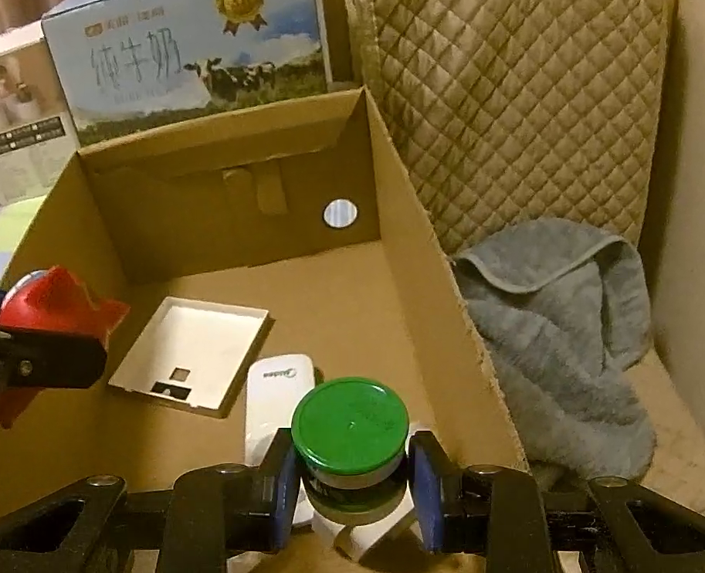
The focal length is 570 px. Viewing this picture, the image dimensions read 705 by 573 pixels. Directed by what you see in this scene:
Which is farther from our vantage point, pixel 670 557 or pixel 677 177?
pixel 677 177

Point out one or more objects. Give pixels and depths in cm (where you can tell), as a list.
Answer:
- jar (353, 440): 12.7 cm
- open box (434, 235)

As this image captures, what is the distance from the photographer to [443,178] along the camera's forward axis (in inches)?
28.68

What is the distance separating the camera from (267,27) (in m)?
0.528

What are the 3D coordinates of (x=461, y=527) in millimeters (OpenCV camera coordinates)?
(19, 42, 94)

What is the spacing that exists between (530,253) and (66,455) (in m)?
0.620

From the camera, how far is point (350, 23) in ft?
2.032

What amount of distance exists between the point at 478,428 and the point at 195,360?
229 millimetres

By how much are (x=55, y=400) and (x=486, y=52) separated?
594mm

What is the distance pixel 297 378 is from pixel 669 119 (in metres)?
0.739

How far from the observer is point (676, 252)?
81.5 centimetres

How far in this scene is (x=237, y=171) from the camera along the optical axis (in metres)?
0.396

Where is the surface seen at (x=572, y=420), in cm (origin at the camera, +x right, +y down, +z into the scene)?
(25.8, 15.6, 63.4)

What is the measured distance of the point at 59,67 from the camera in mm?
509

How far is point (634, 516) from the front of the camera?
0.077 meters

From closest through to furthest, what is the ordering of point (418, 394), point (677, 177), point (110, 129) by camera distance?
point (418, 394)
point (110, 129)
point (677, 177)

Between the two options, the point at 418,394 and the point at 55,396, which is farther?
the point at 418,394

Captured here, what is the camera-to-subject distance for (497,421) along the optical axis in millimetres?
176
